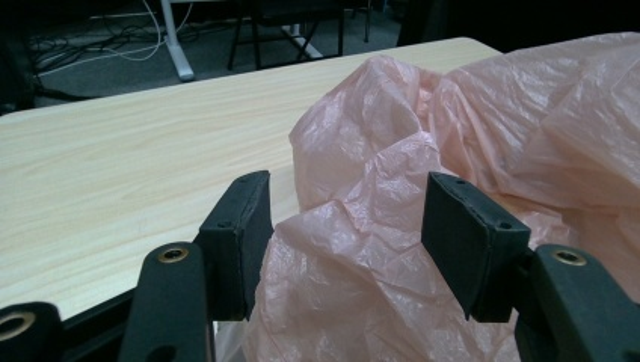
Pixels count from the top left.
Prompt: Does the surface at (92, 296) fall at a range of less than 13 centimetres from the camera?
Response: no

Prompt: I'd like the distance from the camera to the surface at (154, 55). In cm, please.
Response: about 176.8 centimetres

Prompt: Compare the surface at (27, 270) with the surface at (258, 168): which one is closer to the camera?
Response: the surface at (27, 270)

